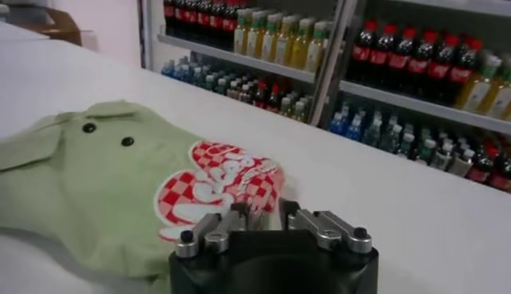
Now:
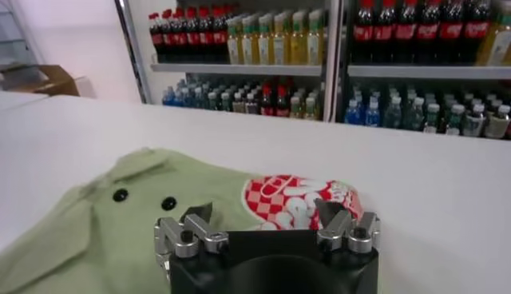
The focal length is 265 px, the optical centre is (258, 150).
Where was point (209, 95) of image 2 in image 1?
[207, 77]
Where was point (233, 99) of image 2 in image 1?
[229, 86]
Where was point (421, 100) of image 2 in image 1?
[400, 128]
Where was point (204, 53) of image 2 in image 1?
[211, 36]
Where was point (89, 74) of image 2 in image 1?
[97, 30]
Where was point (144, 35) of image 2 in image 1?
[156, 4]
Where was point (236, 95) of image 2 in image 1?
[233, 83]
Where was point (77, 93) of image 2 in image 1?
[80, 44]
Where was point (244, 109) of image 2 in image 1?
[237, 97]
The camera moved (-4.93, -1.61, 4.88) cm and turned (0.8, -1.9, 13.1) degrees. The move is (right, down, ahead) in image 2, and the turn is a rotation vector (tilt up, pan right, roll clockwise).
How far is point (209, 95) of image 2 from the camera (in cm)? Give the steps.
In image 1: (207, 77)
Lens distortion: small
Without the rotation = (207, 77) rotated by (-0.8, 1.9, -13.1) degrees = (202, 94)
Parallax in x = 202 − 209 = -7 px, too small to triangulate
Estimated depth ≈ 134.8 cm
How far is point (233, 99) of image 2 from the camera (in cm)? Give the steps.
In image 1: (229, 86)
Lens distortion: small
Without the rotation = (229, 86) rotated by (-0.8, 1.9, -13.1) degrees = (225, 97)
Parallax in x = 225 − 233 = -8 px, too small to triangulate
Estimated depth ≈ 136.4 cm
